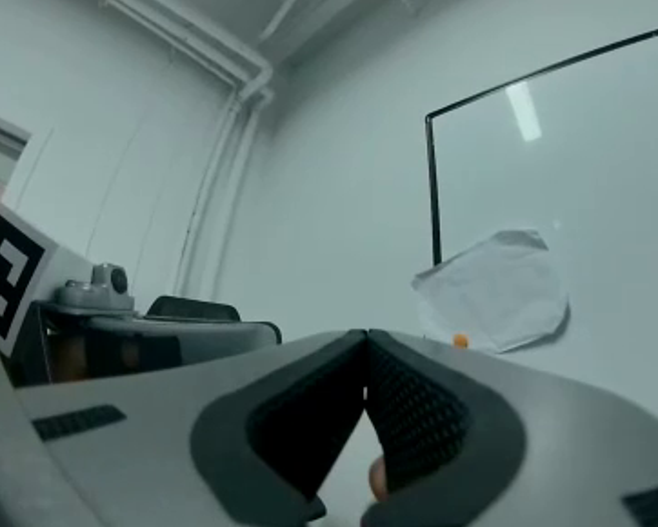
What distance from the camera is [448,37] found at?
1.032m

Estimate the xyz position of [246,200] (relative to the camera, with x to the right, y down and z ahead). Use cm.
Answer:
(-64.1, -46.1, 204.7)

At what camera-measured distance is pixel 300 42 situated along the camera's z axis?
1925 millimetres

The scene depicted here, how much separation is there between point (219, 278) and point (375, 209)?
1228mm

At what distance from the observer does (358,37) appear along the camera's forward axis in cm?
166.6

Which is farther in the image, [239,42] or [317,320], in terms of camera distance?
[239,42]

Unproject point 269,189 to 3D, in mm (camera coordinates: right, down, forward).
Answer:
(-452, -538, 2000)

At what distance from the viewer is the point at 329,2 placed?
4.920 ft

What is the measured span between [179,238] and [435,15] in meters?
2.156

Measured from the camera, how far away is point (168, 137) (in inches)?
64.80

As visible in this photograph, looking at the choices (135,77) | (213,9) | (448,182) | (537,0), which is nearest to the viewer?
(448,182)

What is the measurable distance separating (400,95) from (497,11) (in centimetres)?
68.0

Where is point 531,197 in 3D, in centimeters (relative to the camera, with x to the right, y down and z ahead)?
(39.8, -11.4, 44.3)

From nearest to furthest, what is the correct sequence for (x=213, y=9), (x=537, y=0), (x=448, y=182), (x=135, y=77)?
(x=448, y=182), (x=537, y=0), (x=135, y=77), (x=213, y=9)

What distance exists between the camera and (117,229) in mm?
1470

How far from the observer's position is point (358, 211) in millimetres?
1288

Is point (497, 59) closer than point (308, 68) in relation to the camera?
Yes

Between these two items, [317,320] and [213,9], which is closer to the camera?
[317,320]

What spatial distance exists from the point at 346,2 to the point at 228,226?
194.4cm

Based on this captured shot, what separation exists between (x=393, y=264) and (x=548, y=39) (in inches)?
45.40

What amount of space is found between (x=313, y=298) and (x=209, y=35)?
1.996 m

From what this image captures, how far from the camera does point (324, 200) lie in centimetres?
150.3

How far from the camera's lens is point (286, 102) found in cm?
224.2
